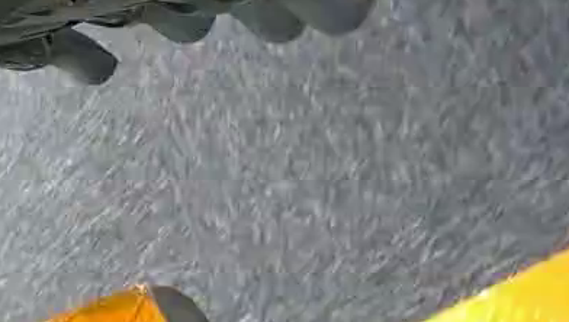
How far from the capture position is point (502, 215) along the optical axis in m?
0.63

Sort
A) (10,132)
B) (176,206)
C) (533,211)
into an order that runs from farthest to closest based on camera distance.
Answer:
(10,132) > (176,206) > (533,211)

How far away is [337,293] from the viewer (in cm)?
69.4

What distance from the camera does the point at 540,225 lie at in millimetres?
611

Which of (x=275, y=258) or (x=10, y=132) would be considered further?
(x=10, y=132)

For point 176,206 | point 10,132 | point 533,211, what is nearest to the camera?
point 533,211

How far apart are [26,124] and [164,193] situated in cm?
37.2

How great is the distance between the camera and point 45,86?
1058mm

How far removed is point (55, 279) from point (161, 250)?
0.22 metres

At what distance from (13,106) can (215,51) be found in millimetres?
458

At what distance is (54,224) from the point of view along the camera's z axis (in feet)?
3.14

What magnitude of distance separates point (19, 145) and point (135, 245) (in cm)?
36.0

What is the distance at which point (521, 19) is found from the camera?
67.1 cm

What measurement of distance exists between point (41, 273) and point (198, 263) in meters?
0.32

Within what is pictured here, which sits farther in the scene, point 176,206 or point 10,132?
point 10,132

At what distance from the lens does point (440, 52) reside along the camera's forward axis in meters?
0.71

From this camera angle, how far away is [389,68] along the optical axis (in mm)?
732

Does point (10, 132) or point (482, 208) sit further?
point (10, 132)

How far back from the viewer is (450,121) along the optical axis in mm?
682

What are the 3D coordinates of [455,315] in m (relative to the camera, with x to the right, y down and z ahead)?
(0.163, 0.152, 0.627)

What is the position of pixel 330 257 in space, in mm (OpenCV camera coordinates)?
(49, 109, 709)

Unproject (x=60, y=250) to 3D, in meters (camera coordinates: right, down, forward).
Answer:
(-0.355, 0.140, 0.939)

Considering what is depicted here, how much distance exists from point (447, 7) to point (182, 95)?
36.3 cm
